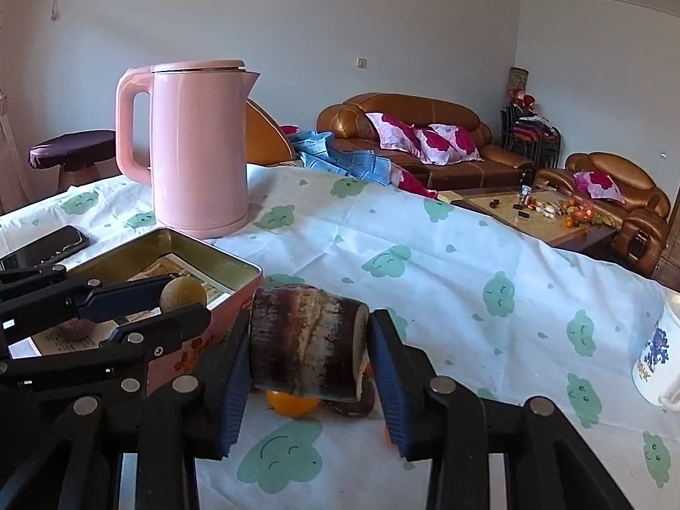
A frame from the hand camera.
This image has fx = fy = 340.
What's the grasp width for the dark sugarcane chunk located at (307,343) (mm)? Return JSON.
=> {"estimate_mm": 36}
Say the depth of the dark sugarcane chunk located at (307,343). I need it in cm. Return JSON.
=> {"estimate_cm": 9.9}
